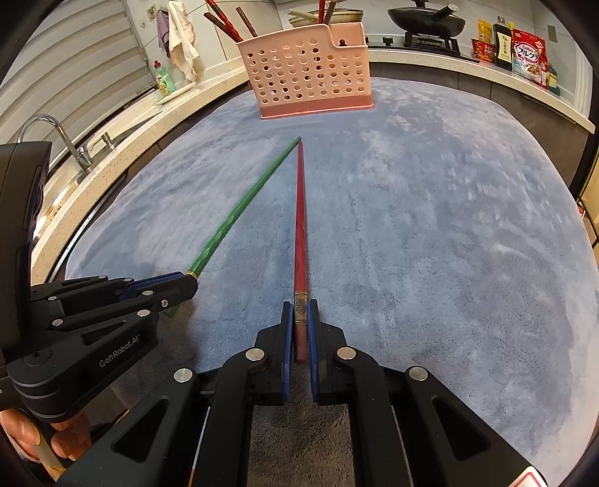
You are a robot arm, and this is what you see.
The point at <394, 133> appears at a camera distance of 24 centimeters.
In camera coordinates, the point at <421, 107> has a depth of 28 centimeters.
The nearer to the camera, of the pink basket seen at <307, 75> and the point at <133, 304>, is the point at <133, 304>.
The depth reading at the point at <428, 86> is 36 centimeters.
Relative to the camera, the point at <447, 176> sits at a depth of 18 centimeters.
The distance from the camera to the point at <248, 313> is 14 centimeters.
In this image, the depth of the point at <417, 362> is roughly 10 centimeters.
